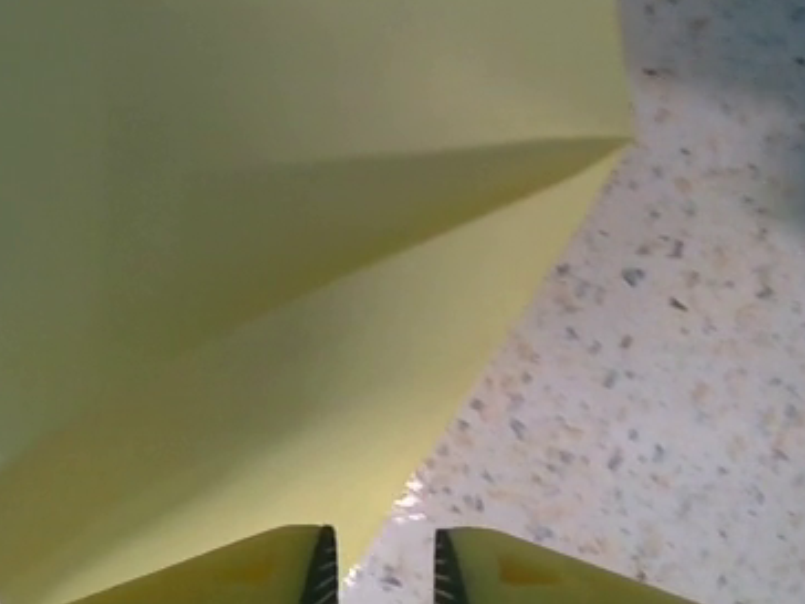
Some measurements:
Query: I need the offset from my fingertips to the paper near (197, 56) along my own left/right, up/down and forward/back axes. (Unit: inches) Return JSON. Use signs: + is right and down and forward.
Result: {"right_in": -1.0, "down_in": -1.8, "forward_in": 1.7}
